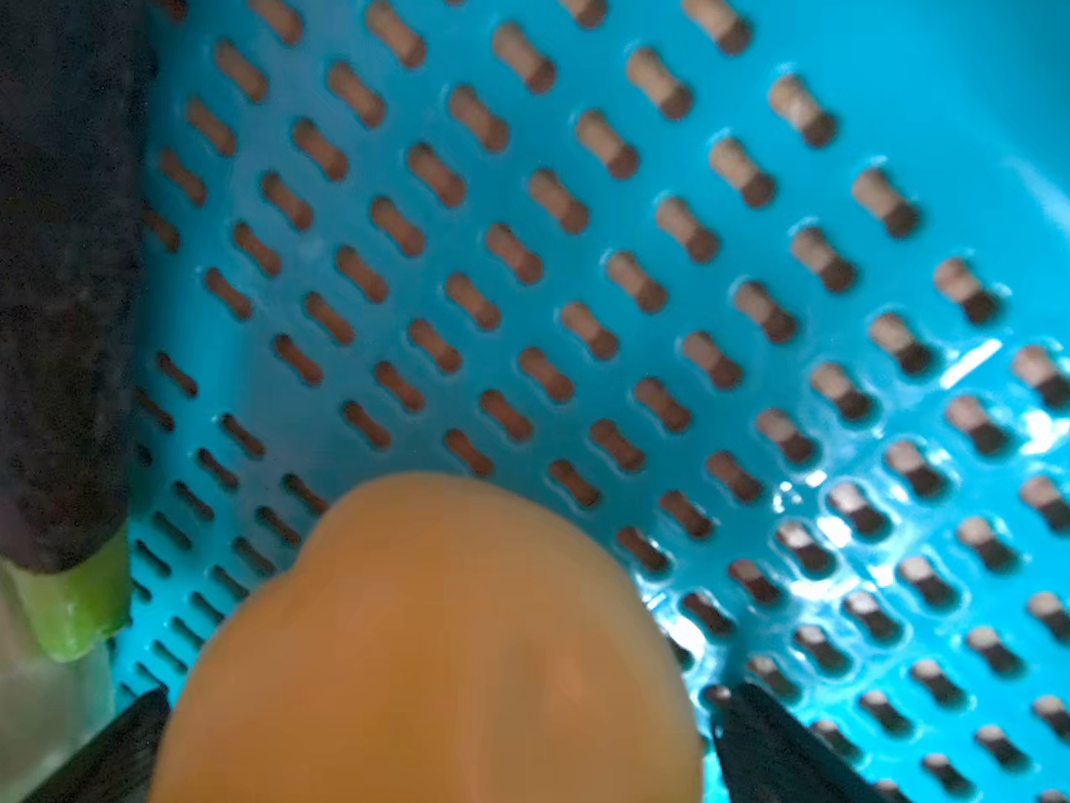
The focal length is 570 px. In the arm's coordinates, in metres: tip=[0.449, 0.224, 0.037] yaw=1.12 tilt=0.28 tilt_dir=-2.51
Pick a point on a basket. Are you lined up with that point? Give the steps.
Basket: pixel (714, 251)
Going straight down, the gripper lands at: (465, 647)
Offset right in the picture ≈ 0.034 m
Offset up in the picture ≈ 0.070 m
Picture right, in the arm's axes = (cos(yaw), sin(yaw)) = (cos(1.12), sin(1.12)) = (0.436, 0.900)
Picture up, in the arm's axes = (-sin(yaw), cos(yaw)) = (-0.900, 0.436)
Move = offset right · picture right + offset up · picture up = 0.034 · (0.436, 0.900) + 0.070 · (-0.900, 0.436) = (-0.048, 0.061) m
Target = tip + move = (0.449, 0.224) + (-0.048, 0.061) = (0.401, 0.285) m
Distance to move = √((-0.048)² + 0.061²) = 0.078 m
Lined up (within 0.02 m)? 0.078 ≥ 0.02, so no
